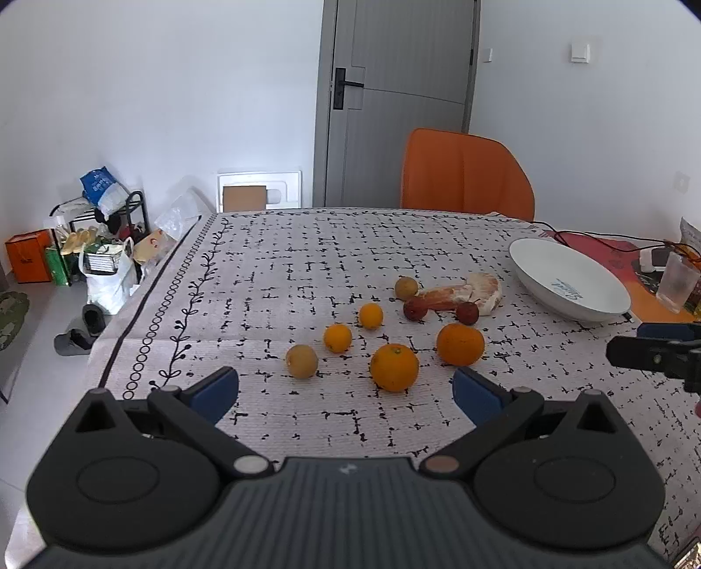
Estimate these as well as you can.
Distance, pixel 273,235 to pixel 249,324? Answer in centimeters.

The distance of pixel 273,235 from pixel 249,324 is about 21.5 centimeters.

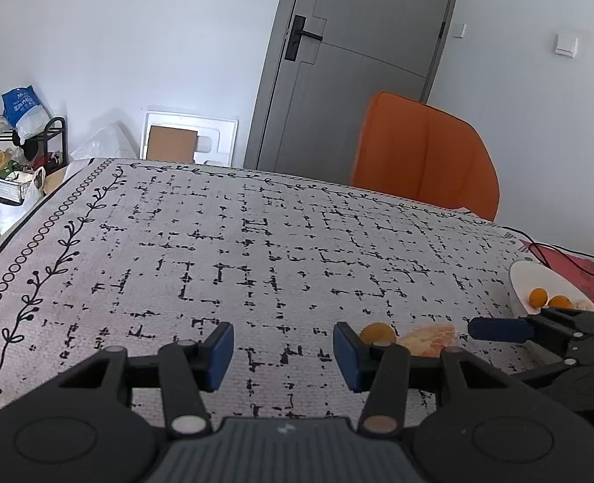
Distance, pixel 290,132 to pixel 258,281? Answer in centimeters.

The distance of pixel 290,132 from pixel 258,281 is about 146.0 centimeters.

